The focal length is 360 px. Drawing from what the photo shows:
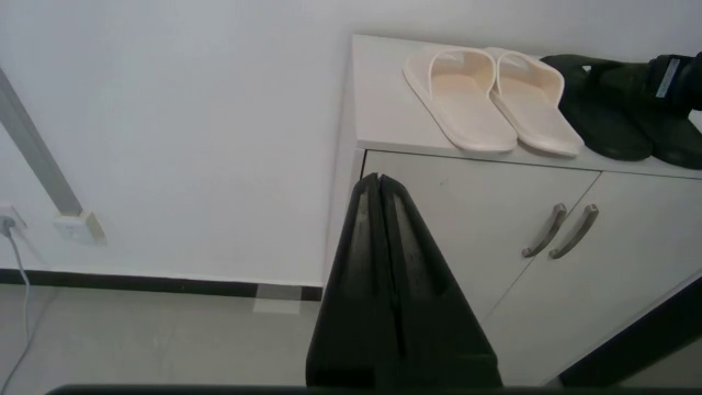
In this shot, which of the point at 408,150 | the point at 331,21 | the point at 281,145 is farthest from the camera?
the point at 281,145

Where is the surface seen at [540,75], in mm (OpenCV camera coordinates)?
(244, -161, 455)

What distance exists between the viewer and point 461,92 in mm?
430

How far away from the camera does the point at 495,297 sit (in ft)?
1.95

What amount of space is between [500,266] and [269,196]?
1.716 feet

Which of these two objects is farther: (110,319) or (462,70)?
(110,319)

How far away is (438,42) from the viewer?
24.16 inches

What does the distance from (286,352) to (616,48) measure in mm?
1047

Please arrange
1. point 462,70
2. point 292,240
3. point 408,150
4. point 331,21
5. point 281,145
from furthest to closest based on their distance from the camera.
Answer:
point 292,240, point 281,145, point 331,21, point 462,70, point 408,150

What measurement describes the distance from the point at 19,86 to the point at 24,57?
6.4 centimetres

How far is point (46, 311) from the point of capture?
39.58 inches

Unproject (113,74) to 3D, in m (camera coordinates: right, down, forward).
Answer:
(-0.418, -0.226, 0.633)

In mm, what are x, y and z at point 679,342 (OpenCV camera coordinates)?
(734, 314, 788)

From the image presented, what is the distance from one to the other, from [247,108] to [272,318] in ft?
2.20

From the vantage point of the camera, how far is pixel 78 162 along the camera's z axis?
2.491 ft

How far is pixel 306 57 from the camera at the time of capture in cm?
62.2

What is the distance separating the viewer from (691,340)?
2.555ft

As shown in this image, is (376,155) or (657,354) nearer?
(376,155)

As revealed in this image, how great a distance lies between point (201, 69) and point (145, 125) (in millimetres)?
179

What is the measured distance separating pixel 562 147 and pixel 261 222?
693 millimetres

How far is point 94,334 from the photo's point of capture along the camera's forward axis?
3.233 ft

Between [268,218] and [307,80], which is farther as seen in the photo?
[268,218]

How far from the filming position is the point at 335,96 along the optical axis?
2.187 ft
